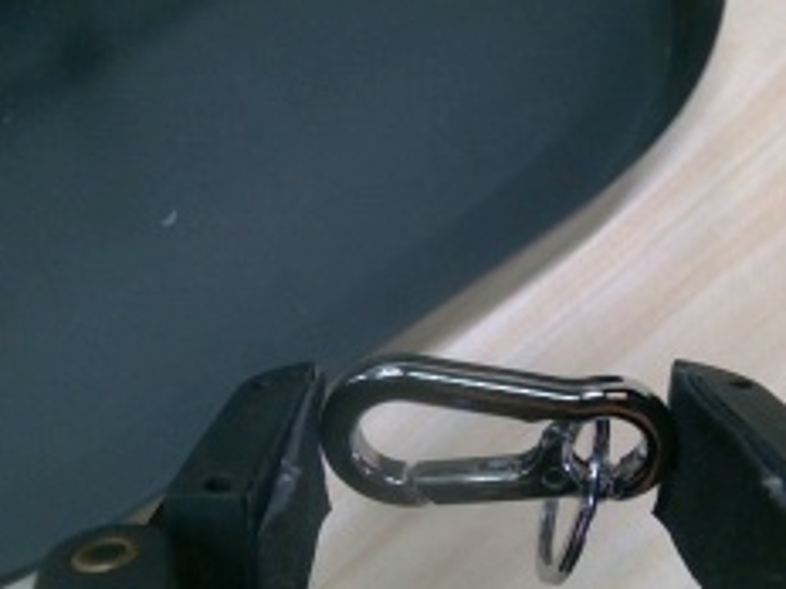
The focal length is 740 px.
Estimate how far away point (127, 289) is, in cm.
18.6
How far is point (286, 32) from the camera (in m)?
0.196
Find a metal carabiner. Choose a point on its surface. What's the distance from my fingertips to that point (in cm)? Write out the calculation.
Where the fingertips would meet: pixel (486, 421), depth ≈ 11.4 cm
Metal carabiner: pixel (415, 380), depth ≈ 9.4 cm
Ahead = object depth - fingertip depth = 9.4 - 11.4 = -2.0 cm
Right of the fingertips ≈ -1.1 cm
Down from the fingertips ≈ -0.6 cm
Total distance = sqrt(ahead^2 + right^2 + down^2) = sqrt((-2.0)^2 + (-1.1)^2 + (-0.6)^2) = 2.4 cm
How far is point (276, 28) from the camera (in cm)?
19.6
